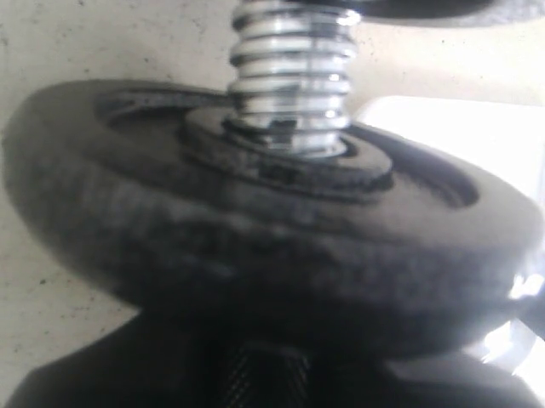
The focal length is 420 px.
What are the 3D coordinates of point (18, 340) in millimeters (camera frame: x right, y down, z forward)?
(-59, 37, 99)

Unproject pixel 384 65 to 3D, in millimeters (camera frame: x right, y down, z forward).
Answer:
(46, -48, 169)

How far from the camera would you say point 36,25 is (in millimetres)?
92

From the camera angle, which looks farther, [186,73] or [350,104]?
[350,104]

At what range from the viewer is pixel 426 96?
19.0 cm

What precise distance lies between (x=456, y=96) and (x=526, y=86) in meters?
0.081

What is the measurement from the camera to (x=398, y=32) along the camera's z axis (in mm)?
170

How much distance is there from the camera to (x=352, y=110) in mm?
160

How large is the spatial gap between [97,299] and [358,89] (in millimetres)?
115

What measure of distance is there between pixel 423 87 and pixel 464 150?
0.170ft

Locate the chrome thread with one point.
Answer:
[291,86]

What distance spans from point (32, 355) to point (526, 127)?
281 mm

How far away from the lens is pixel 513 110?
248mm

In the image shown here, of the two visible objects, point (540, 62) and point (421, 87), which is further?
point (540, 62)

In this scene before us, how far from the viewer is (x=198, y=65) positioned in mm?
118

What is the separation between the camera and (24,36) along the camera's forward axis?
92 mm

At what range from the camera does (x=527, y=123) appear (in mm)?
264

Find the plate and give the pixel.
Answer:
(256, 246)

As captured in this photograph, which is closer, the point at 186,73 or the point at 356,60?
the point at 186,73
